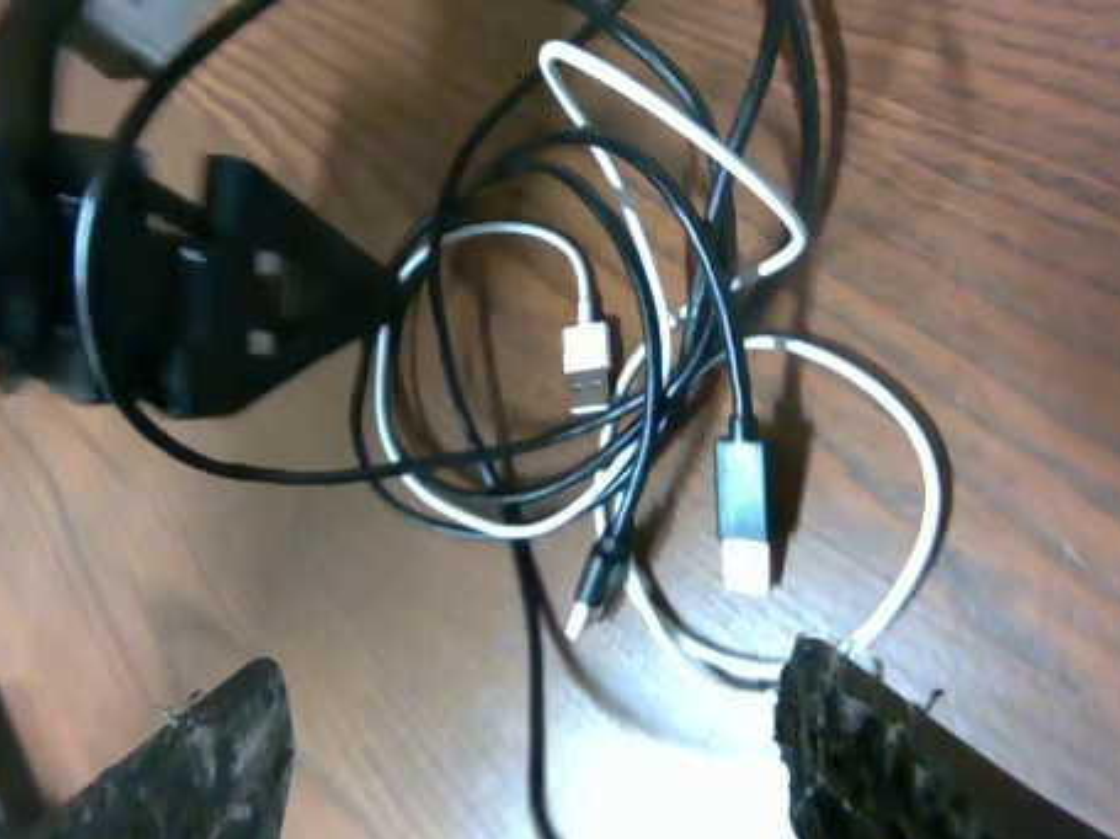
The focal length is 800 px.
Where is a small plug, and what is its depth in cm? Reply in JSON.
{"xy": [584, 340], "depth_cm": 24.1}
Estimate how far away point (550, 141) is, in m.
0.26
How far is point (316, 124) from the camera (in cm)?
33.9
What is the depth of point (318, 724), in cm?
31.0
